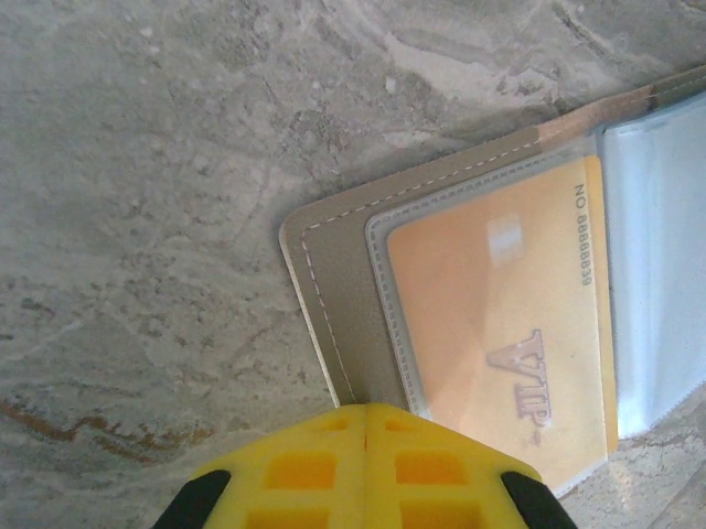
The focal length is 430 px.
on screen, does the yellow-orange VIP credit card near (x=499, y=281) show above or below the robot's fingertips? above
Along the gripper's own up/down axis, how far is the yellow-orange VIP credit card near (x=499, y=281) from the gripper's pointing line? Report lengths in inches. 1.1 up
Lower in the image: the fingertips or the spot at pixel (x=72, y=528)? the spot at pixel (x=72, y=528)
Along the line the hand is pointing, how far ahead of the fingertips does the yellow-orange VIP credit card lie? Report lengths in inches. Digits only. 0.6
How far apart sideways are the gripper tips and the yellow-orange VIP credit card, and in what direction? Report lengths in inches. 1.2 right
